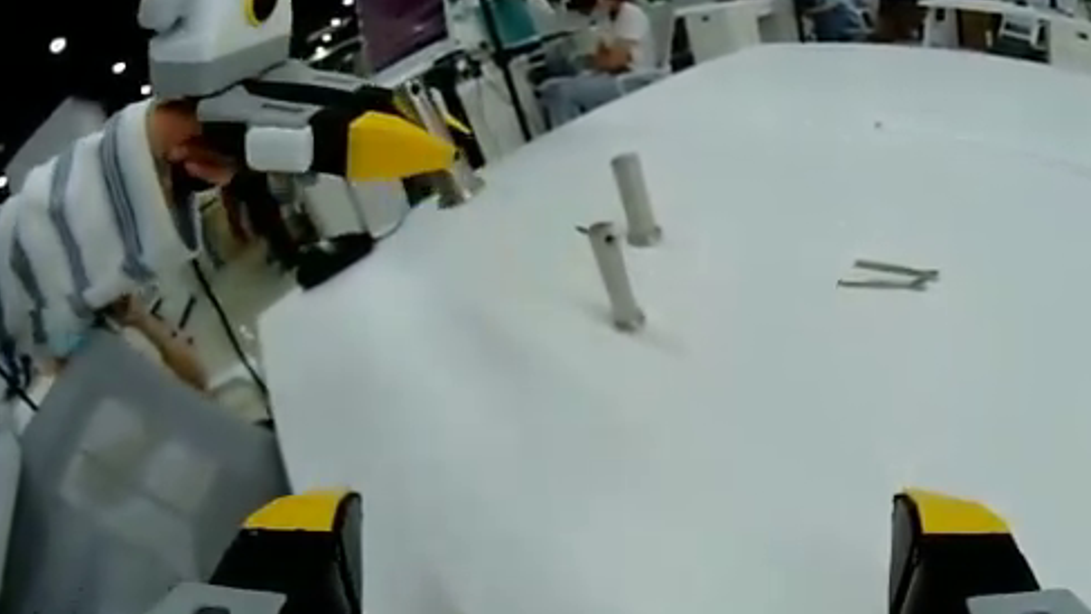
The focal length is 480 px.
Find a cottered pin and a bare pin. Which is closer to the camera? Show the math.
Cottered pin: pixel (614, 278), depth ≈ 24.9 cm
Bare pin: pixel (637, 198), depth ≈ 32.4 cm
Compare the depths: 24.9 < 32.4
Answer: cottered pin
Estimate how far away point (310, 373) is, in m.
0.324
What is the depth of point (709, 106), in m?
0.623
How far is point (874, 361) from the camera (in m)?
0.196
